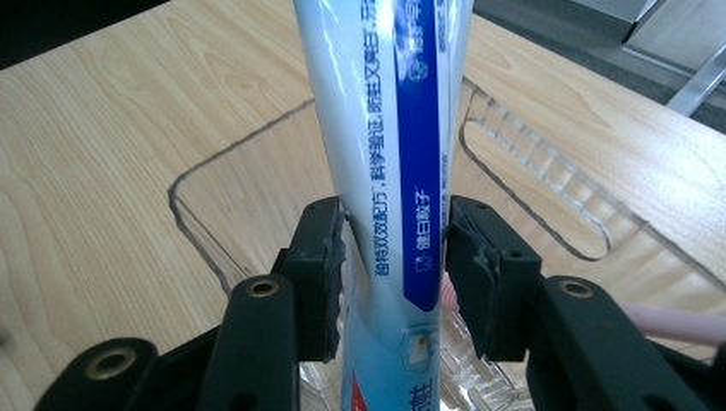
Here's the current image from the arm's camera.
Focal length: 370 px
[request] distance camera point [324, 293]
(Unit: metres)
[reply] 0.07 m
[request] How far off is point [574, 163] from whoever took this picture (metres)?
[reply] 0.24 m
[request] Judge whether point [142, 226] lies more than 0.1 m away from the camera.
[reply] yes
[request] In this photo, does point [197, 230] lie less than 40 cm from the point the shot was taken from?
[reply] yes
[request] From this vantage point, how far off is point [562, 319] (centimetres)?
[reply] 6 cm
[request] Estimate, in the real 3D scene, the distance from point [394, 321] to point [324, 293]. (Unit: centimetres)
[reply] 2 cm
